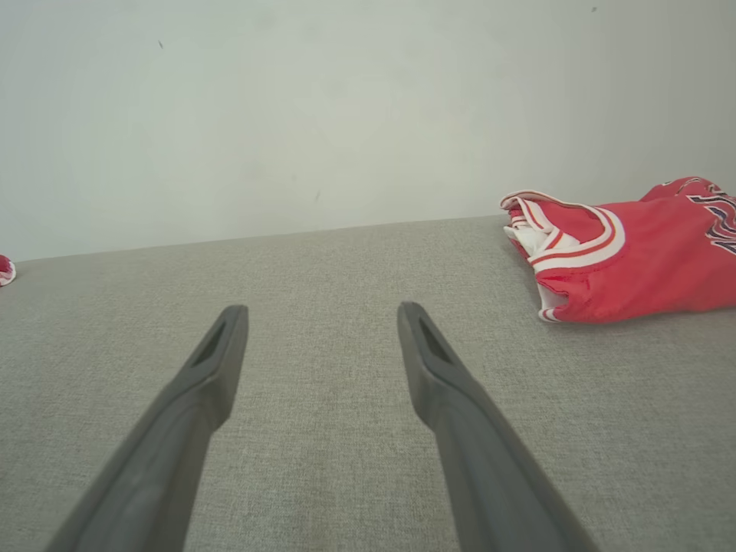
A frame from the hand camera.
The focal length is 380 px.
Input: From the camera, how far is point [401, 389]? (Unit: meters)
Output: 0.217
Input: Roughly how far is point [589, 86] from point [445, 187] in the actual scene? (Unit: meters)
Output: 0.222
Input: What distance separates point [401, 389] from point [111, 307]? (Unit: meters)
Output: 0.281
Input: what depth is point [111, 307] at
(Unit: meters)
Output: 0.322
